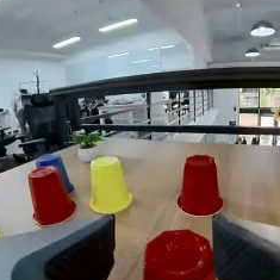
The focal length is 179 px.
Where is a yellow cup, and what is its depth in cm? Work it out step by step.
Pixel: (108, 186)
Endpoints: (90, 185), (125, 185)
Size in the image = 125 − 90 = 35 px
Actual size ≈ 5.6 cm
Distance = focal length × actual size ÷ size in the image = 179 × 5.6 ÷ 35 = 28.6 cm
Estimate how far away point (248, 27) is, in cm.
537.4
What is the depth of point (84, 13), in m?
4.352
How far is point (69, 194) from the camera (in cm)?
32.2
